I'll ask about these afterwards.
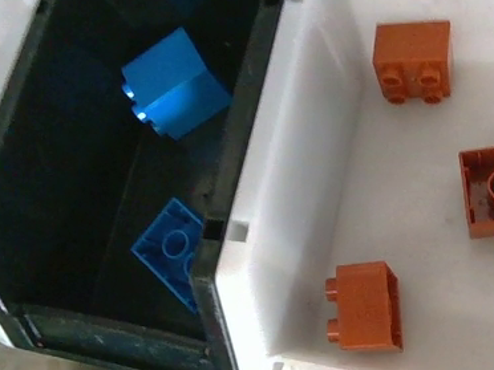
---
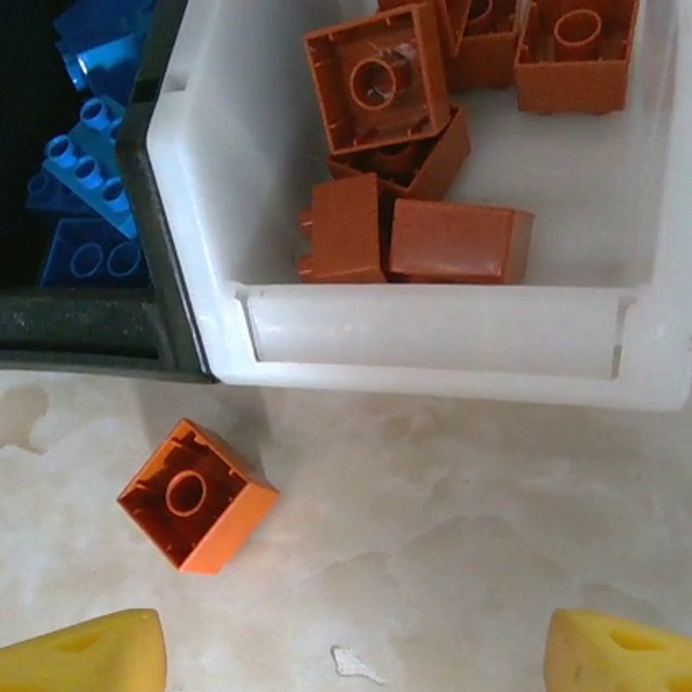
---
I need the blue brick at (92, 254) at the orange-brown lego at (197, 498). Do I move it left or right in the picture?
right
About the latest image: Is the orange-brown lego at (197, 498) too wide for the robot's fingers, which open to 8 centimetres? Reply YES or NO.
NO
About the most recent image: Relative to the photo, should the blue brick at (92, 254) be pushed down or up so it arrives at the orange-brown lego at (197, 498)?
down
